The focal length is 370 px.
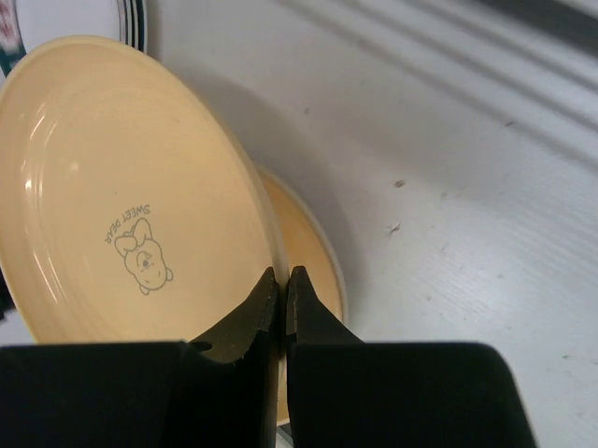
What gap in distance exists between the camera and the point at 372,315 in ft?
0.771

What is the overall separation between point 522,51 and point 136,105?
6.73 inches

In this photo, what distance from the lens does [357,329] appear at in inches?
9.58

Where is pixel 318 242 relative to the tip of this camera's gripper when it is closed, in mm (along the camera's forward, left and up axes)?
(75, -16, 10)

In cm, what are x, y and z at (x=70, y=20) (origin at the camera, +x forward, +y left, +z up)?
(28.0, 17.7, 15.9)

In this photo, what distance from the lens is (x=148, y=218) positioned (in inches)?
7.12

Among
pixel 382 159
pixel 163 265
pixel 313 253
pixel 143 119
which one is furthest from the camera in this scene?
pixel 313 253

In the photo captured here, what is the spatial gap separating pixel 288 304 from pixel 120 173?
0.124 m

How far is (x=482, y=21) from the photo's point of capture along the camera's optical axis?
0.165 meters

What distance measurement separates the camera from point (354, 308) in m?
0.239

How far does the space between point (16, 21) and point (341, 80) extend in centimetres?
29.5

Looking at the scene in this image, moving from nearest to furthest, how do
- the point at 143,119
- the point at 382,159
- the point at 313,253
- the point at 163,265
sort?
the point at 143,119 → the point at 163,265 → the point at 382,159 → the point at 313,253

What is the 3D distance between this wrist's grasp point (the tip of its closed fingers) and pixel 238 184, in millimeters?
42

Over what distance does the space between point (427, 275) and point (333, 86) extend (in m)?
0.120

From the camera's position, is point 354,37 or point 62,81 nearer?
point 62,81

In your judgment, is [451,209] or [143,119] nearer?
[143,119]

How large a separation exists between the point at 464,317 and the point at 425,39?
5.86 inches

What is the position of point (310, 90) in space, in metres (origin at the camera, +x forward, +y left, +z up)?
(0.214, -0.006, 0.080)

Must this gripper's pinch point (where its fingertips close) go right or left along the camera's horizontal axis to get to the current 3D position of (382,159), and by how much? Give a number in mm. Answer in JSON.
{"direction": "right", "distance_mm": 51}

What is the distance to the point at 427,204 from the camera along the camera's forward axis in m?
0.200

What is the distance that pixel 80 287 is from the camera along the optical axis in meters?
0.213

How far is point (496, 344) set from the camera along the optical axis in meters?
0.202

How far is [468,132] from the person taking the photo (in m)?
0.180

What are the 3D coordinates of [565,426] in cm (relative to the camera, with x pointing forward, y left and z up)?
(19.6, -14.2, -10.7)

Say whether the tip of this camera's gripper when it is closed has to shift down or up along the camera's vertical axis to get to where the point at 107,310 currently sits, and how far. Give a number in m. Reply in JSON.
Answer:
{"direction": "down", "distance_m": 0.029}

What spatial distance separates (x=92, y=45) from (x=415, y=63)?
14.6 centimetres

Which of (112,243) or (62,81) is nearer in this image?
(62,81)
